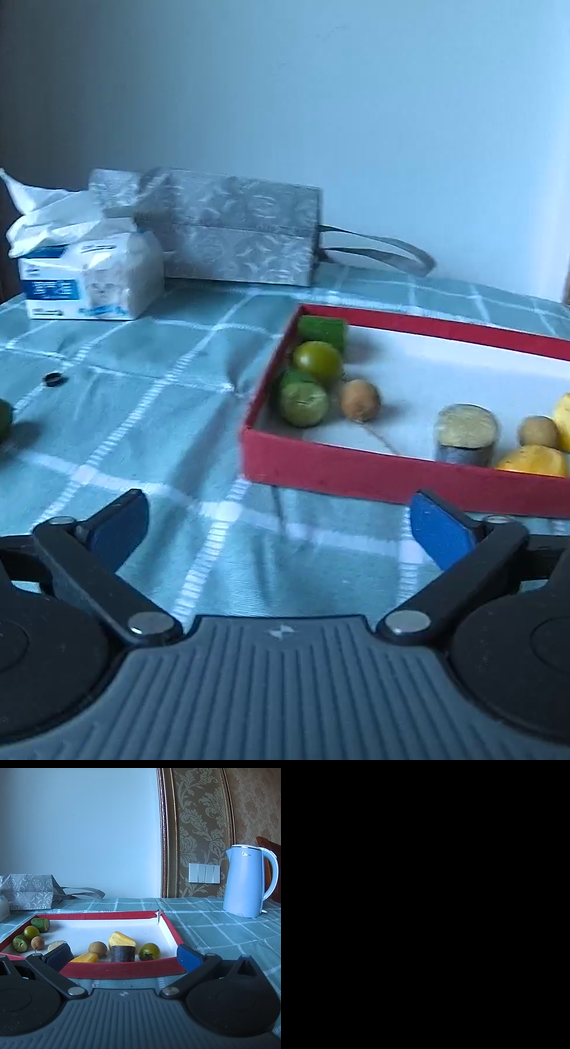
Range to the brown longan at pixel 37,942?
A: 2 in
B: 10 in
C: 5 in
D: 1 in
B

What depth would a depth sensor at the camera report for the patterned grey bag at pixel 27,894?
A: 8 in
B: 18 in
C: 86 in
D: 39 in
B

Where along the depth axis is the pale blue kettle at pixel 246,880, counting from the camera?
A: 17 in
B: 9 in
A

